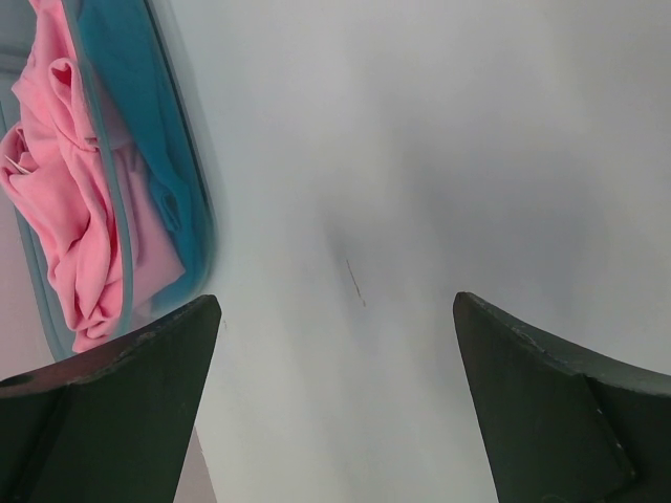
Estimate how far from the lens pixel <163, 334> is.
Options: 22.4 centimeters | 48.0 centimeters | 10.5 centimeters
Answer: 10.5 centimeters
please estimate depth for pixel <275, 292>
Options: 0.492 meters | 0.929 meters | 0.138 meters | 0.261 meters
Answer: 0.261 meters
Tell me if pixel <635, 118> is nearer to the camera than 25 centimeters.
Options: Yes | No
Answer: Yes
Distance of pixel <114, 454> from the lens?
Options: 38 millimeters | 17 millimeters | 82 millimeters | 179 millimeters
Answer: 82 millimeters
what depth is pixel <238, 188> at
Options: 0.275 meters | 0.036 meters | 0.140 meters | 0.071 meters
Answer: 0.275 meters
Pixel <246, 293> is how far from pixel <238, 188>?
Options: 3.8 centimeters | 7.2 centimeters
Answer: 7.2 centimeters
